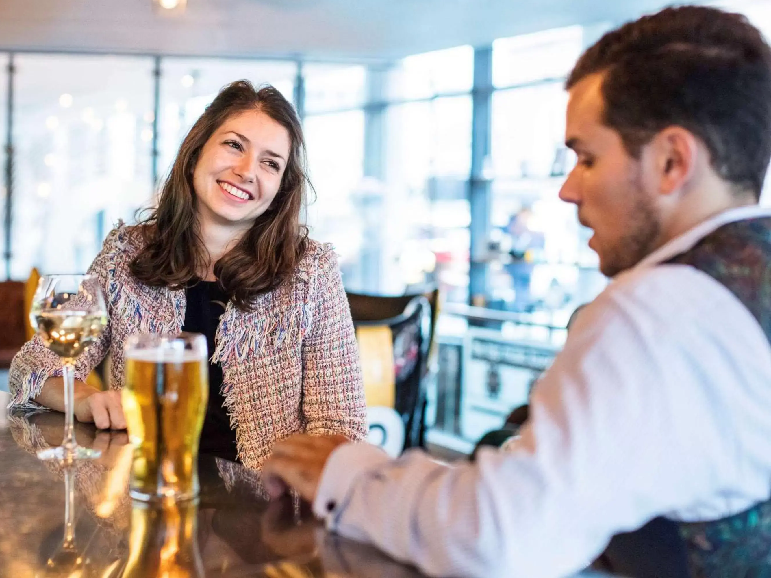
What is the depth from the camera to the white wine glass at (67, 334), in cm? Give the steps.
Edges: (68, 274), (68, 461)
Physical size parallel to the image plane: about 24.4 cm
Size in pixels = 461 - 274 = 187 px
Focal length: about 870 px
Distance = focal length * physical size / size in pixels = 870 * 24.4 / 187 = 113.5 cm
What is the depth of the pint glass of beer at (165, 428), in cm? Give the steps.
Edges: (165, 335), (165, 502)
Physical size parallel to the image plane: about 17.6 cm
Size in pixels = 502 - 335 = 167 px
Distance = focal length * physical size / size in pixels = 870 * 17.6 / 167 = 91.7 cm
